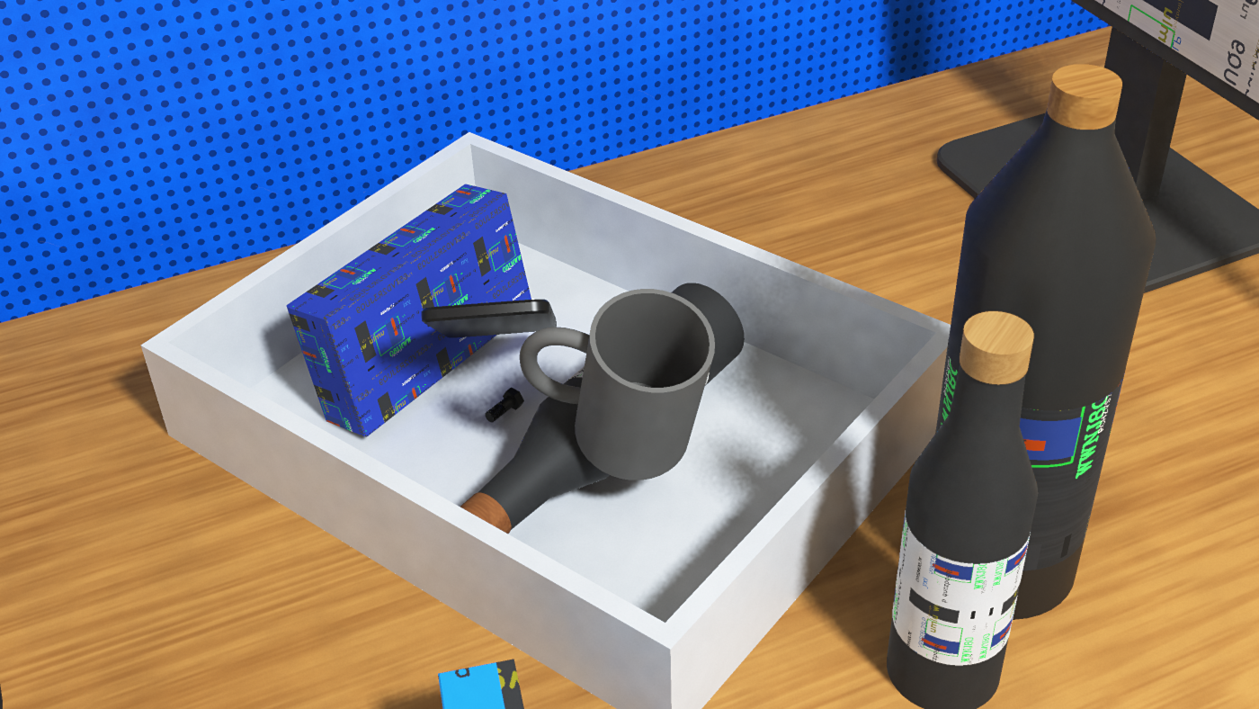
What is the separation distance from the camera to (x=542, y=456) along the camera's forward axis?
0.863m

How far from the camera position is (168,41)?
1097mm

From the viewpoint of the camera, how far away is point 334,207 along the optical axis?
4.064 ft

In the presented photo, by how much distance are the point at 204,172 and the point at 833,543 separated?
60.4cm

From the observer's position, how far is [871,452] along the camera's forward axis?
0.850 metres

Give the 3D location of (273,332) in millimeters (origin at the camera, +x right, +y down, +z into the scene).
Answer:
(-235, -15, 986)

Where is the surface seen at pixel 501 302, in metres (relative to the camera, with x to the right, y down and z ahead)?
(-0.071, -0.029, 0.832)

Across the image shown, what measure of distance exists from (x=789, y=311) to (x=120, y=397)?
44.5cm

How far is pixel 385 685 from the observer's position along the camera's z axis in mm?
802

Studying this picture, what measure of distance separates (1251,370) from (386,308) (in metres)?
0.562

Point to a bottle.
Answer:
(1075, 299)

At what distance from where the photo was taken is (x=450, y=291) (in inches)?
38.11

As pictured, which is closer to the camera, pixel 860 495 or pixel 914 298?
pixel 860 495

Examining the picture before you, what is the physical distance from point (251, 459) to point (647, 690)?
0.299 metres

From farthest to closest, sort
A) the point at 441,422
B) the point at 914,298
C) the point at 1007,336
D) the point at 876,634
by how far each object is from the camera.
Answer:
the point at 914,298 > the point at 441,422 > the point at 876,634 > the point at 1007,336

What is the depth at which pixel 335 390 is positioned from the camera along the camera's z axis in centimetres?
92.9

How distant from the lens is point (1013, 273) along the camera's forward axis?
68.4 cm

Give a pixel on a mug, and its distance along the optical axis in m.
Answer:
(640,355), 0.862 m

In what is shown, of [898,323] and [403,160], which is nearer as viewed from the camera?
[898,323]
